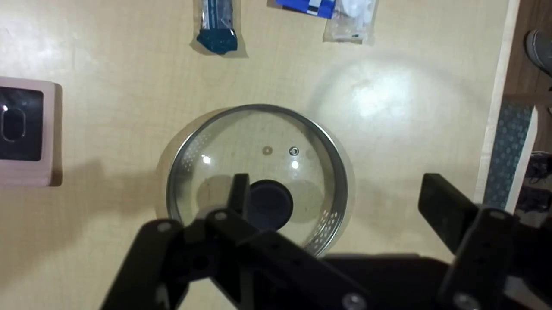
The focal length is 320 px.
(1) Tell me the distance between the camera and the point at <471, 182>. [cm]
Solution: ~43.8 centimeters
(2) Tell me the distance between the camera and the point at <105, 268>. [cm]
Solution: ~37.3 centimeters
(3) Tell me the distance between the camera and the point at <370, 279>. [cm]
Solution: ~8.7 centimeters
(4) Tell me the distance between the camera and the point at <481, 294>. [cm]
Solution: ~7.2 centimeters
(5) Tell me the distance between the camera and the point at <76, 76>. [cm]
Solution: ~34.1 centimeters
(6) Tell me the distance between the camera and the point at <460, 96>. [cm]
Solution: ~42.0 centimeters
